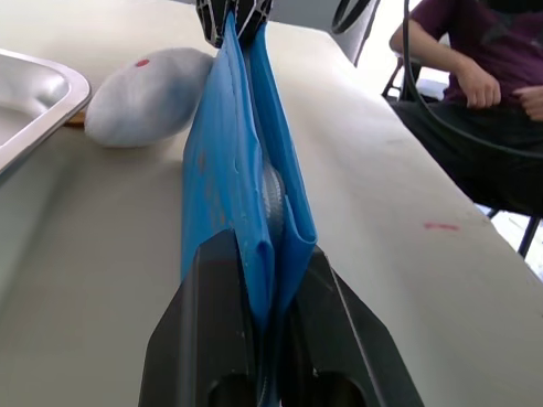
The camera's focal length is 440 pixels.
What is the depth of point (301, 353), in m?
0.060
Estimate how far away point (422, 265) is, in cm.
20.2
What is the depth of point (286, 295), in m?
0.069
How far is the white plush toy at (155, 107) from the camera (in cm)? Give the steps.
True size: about 4.1 cm
Opposite edges: (132, 64), (171, 136)
Apparent size = sqrt((171 - 132)^2 + (136 - 64)^2) = 82 px
Depth = focal length * true size / apparent size = 440 * 4.1 / 82 = 22.0 cm
